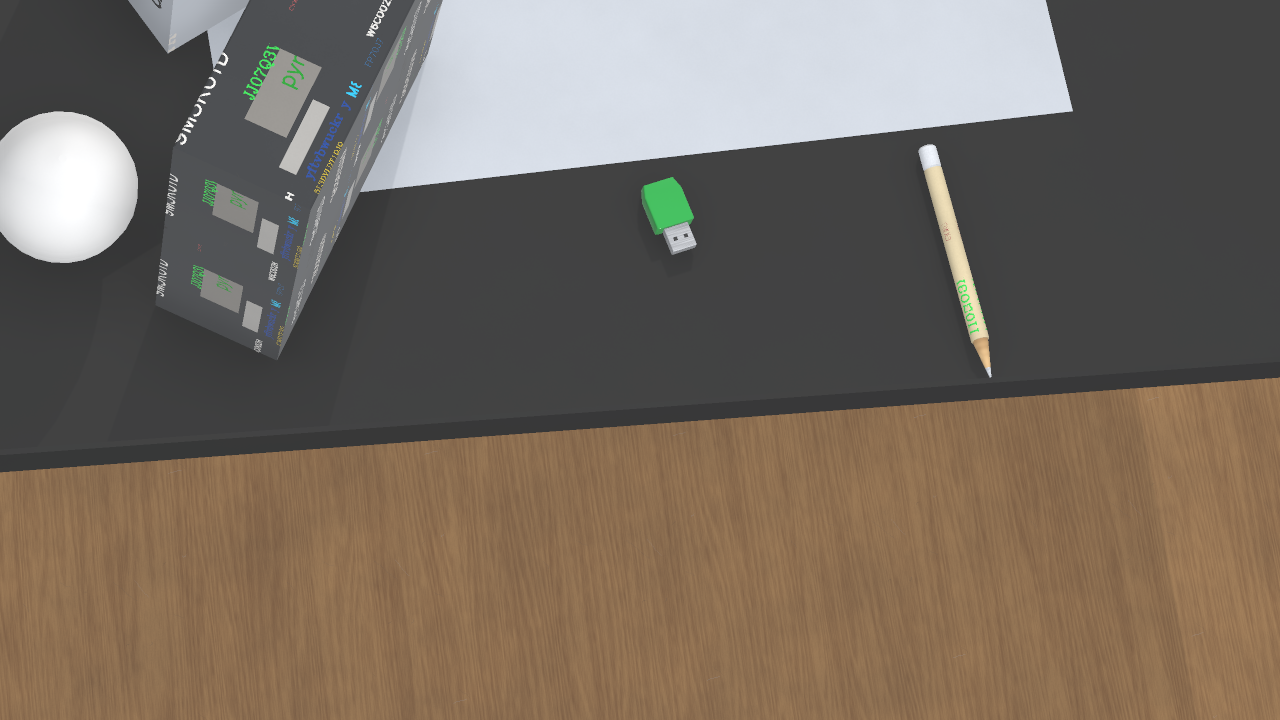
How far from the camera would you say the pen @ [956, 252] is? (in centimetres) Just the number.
157

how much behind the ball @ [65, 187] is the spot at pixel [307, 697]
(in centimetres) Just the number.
84

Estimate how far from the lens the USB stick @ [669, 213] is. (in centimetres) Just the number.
155

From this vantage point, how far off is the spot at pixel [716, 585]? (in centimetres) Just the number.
235

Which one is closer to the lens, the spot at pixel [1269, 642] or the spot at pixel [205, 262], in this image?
spot at pixel [205, 262]

